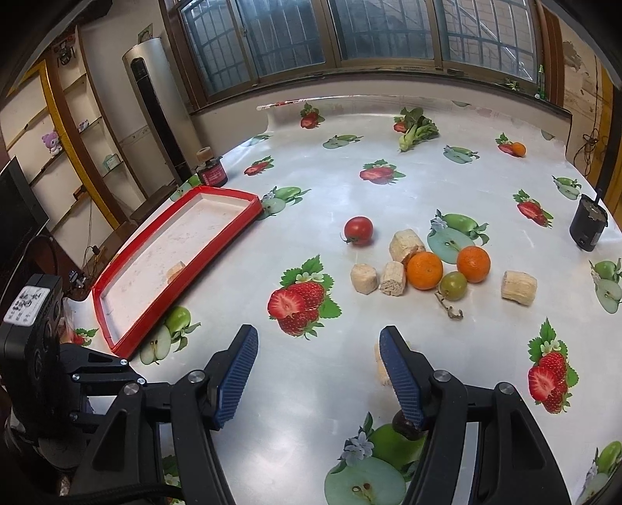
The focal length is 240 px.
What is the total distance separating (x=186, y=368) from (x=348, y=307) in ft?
0.586

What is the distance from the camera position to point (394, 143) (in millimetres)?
439

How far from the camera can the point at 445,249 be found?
0.238 m

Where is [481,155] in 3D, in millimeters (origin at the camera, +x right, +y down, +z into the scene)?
(336, -229, 366)

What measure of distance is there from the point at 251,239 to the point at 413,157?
1.061ft

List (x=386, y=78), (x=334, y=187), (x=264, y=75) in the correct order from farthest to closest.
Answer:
(x=264, y=75) → (x=386, y=78) → (x=334, y=187)

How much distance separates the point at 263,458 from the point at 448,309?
0.201m

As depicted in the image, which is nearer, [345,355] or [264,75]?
[345,355]

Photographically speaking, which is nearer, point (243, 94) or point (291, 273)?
point (291, 273)

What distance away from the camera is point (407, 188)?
0.322 meters

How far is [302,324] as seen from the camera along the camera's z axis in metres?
0.217

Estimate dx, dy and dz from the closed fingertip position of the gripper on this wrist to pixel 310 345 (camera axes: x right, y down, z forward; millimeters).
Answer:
(-7, 31, 72)

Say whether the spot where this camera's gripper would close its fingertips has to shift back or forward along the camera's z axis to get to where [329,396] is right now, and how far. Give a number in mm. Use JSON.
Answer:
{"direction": "forward", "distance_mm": 40}

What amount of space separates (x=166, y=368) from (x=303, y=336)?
0.522ft

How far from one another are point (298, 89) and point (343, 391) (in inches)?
64.35

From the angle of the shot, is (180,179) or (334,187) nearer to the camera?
(334,187)

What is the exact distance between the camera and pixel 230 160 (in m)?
0.544

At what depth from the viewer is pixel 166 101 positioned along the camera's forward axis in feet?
4.106

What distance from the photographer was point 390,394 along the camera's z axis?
160 mm

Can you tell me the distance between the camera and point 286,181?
0.405 metres

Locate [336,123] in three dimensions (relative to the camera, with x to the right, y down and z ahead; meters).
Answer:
(0.050, -0.387, 0.557)

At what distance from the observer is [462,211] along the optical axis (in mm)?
273

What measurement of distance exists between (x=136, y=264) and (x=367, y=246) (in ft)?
1.279

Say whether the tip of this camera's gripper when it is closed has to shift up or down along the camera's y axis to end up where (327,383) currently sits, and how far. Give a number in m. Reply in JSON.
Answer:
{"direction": "down", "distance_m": 0.057}

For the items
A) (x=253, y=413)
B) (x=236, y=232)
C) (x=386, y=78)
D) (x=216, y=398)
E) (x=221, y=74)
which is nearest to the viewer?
(x=216, y=398)

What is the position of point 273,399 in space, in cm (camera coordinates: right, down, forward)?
(-3.6, 10.9, 17.4)

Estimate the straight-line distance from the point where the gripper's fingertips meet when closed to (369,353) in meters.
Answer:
0.079
